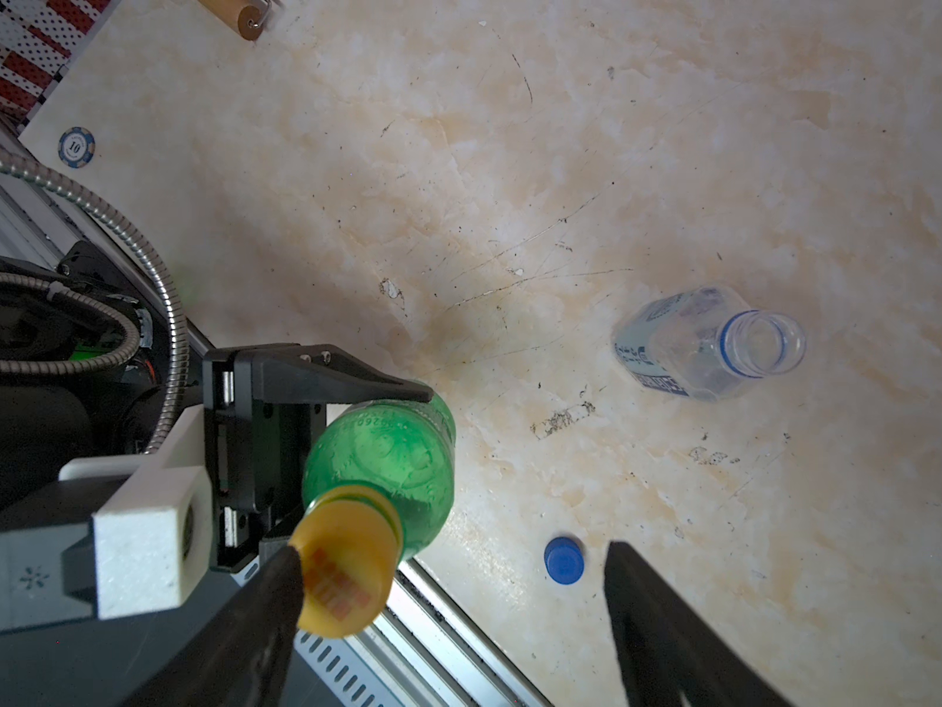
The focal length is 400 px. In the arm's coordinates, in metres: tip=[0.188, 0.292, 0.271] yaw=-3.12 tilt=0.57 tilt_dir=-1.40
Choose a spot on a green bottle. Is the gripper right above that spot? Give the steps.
Green bottle: pixel (394, 452)
Going straight down, the gripper lands at: (482, 438)
Gap right in the picture ≈ -0.030 m
Gap up in the picture ≈ 0.018 m (measured in the arm's xy plane; from this camera angle, the point appears below the landing spot)
Picture right, in the arm's axes = (cos(yaw), sin(yaw)) = (cos(-3.12), sin(-3.12)) = (-1.000, -0.022)
Picture up, in the arm's axes = (-sin(yaw), cos(yaw)) = (0.022, -1.000)
Move = gap right × picture right + gap up × picture up = -0.030 × (-1.000, -0.022) + 0.018 × (0.022, -1.000) = (0.030, -0.017) m
Target = tip + move = (0.188, 0.292) + (0.030, -0.017) = (0.218, 0.275) m
Length of the move = √(0.030² + (-0.017)²) = 0.034 m
Lined up (within 0.02 m)? 0.034 ≥ 0.02, so no
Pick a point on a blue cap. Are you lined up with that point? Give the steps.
Blue cap: pixel (564, 558)
Going straight down, the gripper lands at: (482, 438)
Gap right in the picture ≈ 0.069 m
Gap up in the picture ≈ -0.090 m
Picture right, in the arm's axes = (cos(yaw), sin(yaw)) = (cos(-3.12), sin(-3.12)) = (-1.000, -0.022)
Picture up, in the arm's axes = (-sin(yaw), cos(yaw)) = (0.022, -1.000)
Move = gap right × picture right + gap up × picture up = 0.069 × (-1.000, -0.022) + (-0.090) × (0.022, -1.000) = (-0.071, 0.088) m
Target = tip + move = (0.188, 0.292) + (-0.071, 0.088) = (0.117, 0.380) m
Length of the move = √((-0.071)² + 0.088²) = 0.113 m
Lined up (within 0.02 m)? 0.113 ≥ 0.02, so no
